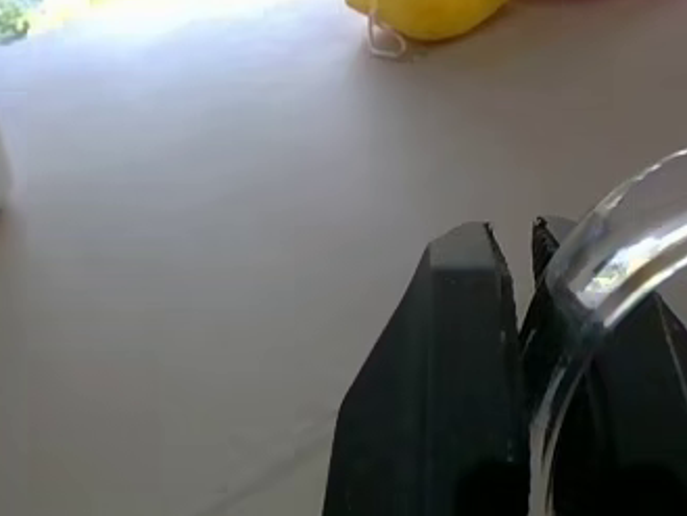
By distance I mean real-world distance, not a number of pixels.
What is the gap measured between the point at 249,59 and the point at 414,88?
106 mm

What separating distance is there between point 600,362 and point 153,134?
1.145 ft

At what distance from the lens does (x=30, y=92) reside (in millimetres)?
460

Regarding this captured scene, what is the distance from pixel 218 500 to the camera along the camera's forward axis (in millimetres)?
220

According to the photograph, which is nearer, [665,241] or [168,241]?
[665,241]

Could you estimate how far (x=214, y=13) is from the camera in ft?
1.686

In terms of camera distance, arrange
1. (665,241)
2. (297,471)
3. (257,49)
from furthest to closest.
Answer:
(257,49)
(297,471)
(665,241)

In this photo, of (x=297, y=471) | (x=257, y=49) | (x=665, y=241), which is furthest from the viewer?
(x=257, y=49)

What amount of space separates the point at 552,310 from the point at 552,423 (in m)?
0.010

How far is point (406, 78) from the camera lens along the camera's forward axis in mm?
396

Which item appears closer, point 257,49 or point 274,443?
point 274,443

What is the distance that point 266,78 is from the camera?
1.385 feet

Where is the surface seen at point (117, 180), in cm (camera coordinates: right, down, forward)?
(-9.6, -3.4, 36.5)

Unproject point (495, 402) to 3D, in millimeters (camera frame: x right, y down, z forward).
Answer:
(12, 12, 66)

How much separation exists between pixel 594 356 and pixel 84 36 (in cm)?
50.5

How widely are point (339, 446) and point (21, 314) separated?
0.259m

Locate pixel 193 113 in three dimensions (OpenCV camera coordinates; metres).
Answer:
(-0.072, -0.070, 0.404)

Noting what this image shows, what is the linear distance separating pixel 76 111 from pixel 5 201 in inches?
3.33

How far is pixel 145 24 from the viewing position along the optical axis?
20.44 inches

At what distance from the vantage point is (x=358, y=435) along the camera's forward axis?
0.067 metres

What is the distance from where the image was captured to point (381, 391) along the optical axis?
0.069 meters

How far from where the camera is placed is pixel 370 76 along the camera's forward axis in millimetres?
404

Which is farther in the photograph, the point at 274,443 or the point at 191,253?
the point at 191,253
